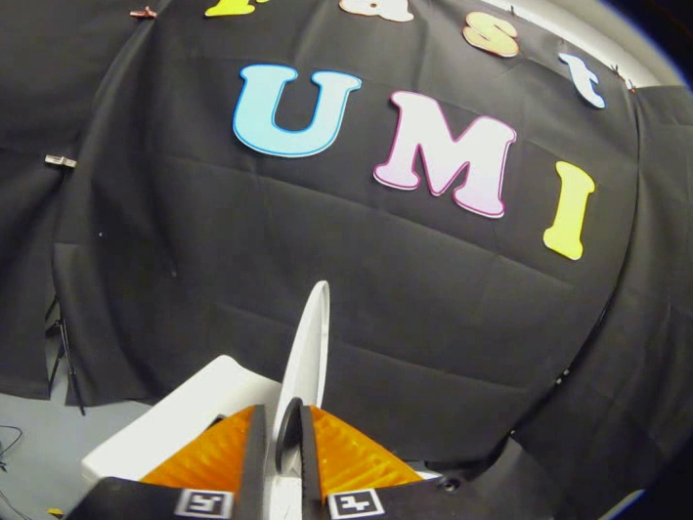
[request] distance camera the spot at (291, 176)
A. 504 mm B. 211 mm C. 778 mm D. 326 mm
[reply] C. 778 mm
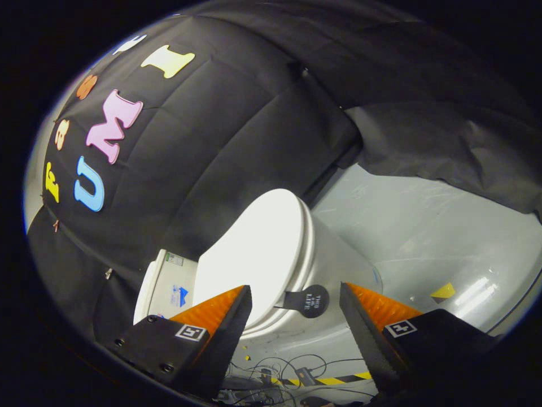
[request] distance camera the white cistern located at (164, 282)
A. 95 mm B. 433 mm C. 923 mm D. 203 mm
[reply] B. 433 mm
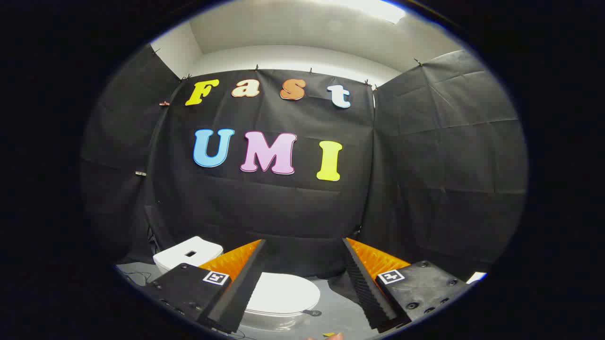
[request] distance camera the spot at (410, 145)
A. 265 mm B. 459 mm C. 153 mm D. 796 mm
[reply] D. 796 mm
